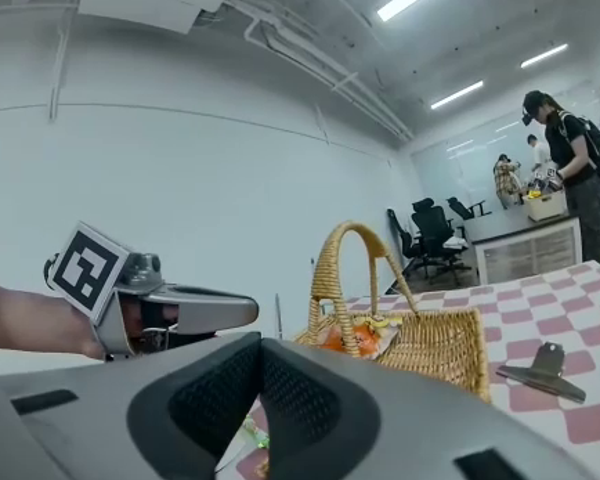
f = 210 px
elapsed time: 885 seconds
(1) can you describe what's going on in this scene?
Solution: a gripper is working over a table with a pink and white checkered cloth, where a wicker basket holds some colorful packets. another hand-held device with a black and white square marker is on the left. in the background there are people standing near a counter and some black office chairs.
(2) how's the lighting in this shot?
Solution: fairly bright, from ceiling lights
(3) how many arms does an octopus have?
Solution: an octopus has eight arms.
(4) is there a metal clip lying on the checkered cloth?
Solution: yes, a wide metal clip is lying on the cloth over on the right.
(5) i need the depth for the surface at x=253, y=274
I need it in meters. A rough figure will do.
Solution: 1.3
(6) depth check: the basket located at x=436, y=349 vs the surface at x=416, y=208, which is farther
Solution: surface at x=416, y=208
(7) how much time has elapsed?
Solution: 885 seconds
